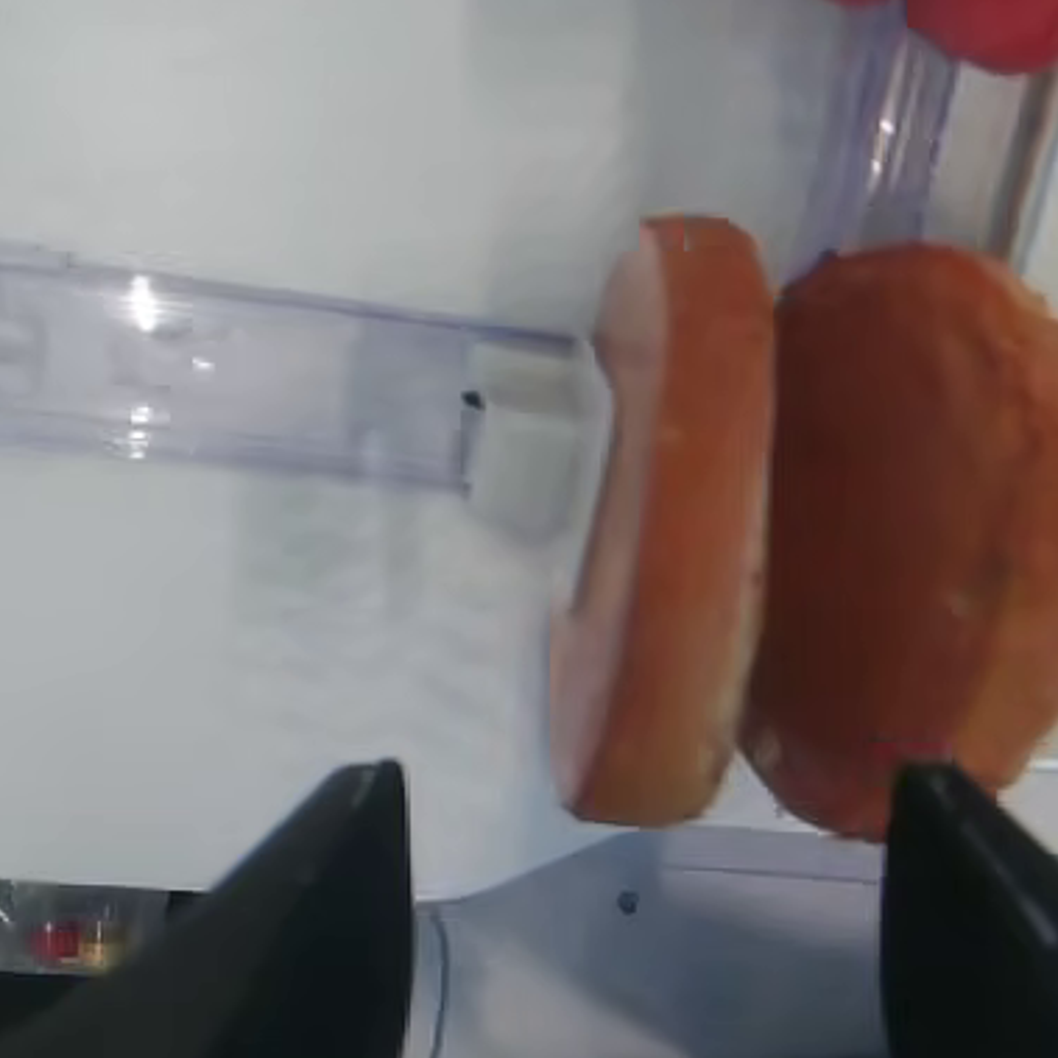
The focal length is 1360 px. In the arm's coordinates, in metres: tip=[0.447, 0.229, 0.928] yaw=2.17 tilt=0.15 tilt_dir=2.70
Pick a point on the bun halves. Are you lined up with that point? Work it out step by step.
Bun halves: at (836, 551)
Where the gripper would land: (563, 504)
Gap right in the image ≈ 0.043 m
Gap up in the image ≈ -0.009 m
Image right, in the arm's axes = (cos(yaw), sin(yaw)) = (cos(2.17), sin(2.17)) = (-0.564, 0.826)
Image up, in the arm's axes = (-sin(yaw), cos(yaw)) = (-0.826, -0.564)
Move = gap right × image right + gap up × image up = 0.043 × (-0.564, 0.826) + (-0.009) × (-0.826, -0.564) = (-0.017, 0.041) m
Goal = tip + move = (0.447, 0.229) + (-0.017, 0.041) = (0.430, 0.270) m
Length of the move = √((-0.017)² + 0.041²) = 0.044 m
Lined up (within 0.02 m)? 0.044 ≥ 0.02, so no
